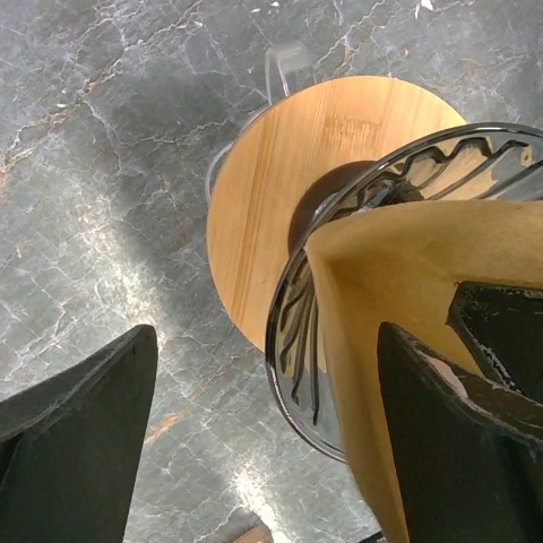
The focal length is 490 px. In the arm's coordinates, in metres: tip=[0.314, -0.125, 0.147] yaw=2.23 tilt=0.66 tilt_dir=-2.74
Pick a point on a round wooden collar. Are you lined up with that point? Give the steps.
Round wooden collar: at (352, 118)
Where the gripper would land, going straight down: (244, 295)
Error right in the picture ≈ 0.041 m
Error up in the picture ≈ 0.066 m
Picture right, in the arm's axes = (cos(yaw), sin(yaw)) = (cos(2.23), sin(2.23)) = (-0.612, 0.790)
Picture up, in the arm's axes = (-sin(yaw), cos(yaw)) = (-0.790, -0.612)
Move = error right × picture right + error up × picture up = 0.041 × (-0.612, 0.790) + 0.066 × (-0.790, -0.612) = (-0.077, -0.008) m
Goal = tip + move = (0.314, -0.125) + (-0.077, -0.008) = (0.237, -0.133) m
Distance to move = √((-0.077)² + (-0.008)²) = 0.077 m
Lined up (within 0.02 m)? 0.077 ≥ 0.02, so no
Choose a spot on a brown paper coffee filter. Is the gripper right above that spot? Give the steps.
Brown paper coffee filter: at (395, 255)
Where the gripper would land, going straight down: (244, 295)
Error right in the picture ≈ 0.035 m
Error up in the picture ≈ 0.026 m
Picture right, in the arm's axes = (cos(yaw), sin(yaw)) = (cos(2.23), sin(2.23)) = (-0.612, 0.790)
Picture up, in the arm's axes = (-sin(yaw), cos(yaw)) = (-0.790, -0.612)
Move = error right × picture right + error up × picture up = 0.035 × (-0.612, 0.790) + 0.026 × (-0.790, -0.612) = (-0.042, 0.012) m
Goal = tip + move = (0.314, -0.125) + (-0.042, 0.012) = (0.272, -0.113) m
Distance to move = √((-0.042)² + 0.012²) = 0.044 m
Lined up (within 0.02 m)? 0.044 ≥ 0.02, so no
